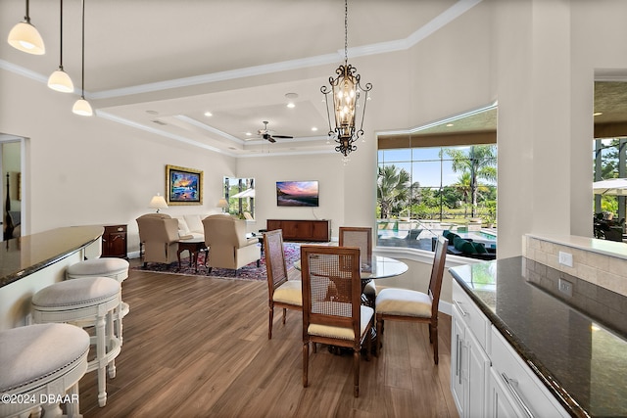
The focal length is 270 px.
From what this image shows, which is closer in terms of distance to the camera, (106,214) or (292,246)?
(106,214)

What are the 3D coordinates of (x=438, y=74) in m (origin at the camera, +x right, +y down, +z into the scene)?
(1.40, -1.51, 3.07)

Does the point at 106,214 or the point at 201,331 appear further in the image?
the point at 106,214

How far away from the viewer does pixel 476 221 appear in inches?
119

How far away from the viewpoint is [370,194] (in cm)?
370

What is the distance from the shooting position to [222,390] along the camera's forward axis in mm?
1871

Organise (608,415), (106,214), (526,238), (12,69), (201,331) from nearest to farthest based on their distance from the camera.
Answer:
(608,415)
(526,238)
(201,331)
(12,69)
(106,214)

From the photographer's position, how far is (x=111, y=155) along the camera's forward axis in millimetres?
5656

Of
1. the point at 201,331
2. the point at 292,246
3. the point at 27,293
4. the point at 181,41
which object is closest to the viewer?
the point at 27,293

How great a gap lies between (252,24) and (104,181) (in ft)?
15.1

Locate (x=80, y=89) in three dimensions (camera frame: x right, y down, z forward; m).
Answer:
(-4.07, -2.09, 4.79)

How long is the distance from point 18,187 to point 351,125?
579 cm

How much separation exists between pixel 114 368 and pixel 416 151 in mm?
3703

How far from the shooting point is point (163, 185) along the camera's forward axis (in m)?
6.93

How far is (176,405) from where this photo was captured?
5.65ft

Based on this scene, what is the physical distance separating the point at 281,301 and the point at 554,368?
2118 millimetres

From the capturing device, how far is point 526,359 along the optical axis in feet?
2.51

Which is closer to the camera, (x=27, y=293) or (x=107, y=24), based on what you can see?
(x=27, y=293)

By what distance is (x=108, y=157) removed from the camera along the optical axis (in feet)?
18.4

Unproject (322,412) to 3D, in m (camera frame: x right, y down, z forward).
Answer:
(0.06, 1.24, 1.66)

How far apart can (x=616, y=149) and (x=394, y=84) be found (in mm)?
4251

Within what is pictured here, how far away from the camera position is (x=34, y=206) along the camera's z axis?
14.3ft

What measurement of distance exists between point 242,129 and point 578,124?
682cm
